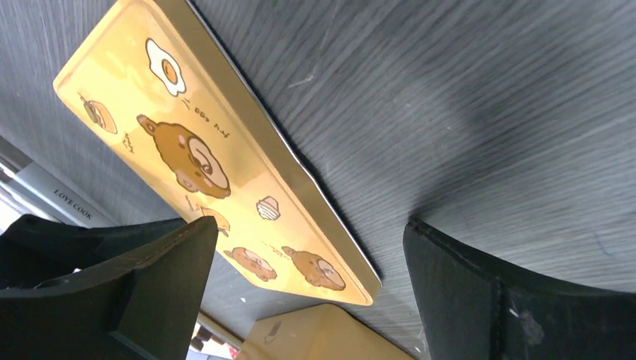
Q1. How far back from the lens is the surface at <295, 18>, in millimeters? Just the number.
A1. 103

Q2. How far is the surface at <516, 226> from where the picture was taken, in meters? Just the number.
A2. 0.124

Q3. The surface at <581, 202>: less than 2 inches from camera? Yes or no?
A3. No

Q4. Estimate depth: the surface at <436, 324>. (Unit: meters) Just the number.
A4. 0.110

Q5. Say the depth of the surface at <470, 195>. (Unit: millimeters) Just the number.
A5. 123

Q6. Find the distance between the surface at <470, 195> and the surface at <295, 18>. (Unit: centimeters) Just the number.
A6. 9.0

